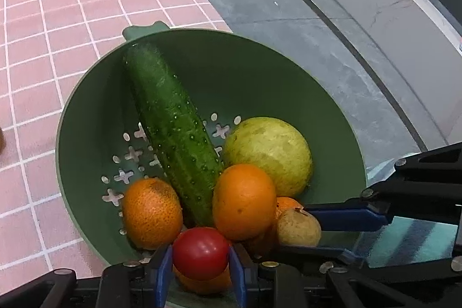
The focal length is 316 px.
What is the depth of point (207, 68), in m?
0.24
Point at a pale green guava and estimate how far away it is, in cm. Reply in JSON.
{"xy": [270, 152], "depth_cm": 21.3}
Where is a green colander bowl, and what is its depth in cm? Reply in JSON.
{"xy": [338, 115], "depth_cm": 21.8}
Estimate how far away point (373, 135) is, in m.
0.93
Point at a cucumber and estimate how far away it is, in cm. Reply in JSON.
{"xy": [173, 131], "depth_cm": 19.6}
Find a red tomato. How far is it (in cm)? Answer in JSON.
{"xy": [202, 253], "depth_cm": 14.6}
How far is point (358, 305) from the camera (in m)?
0.07
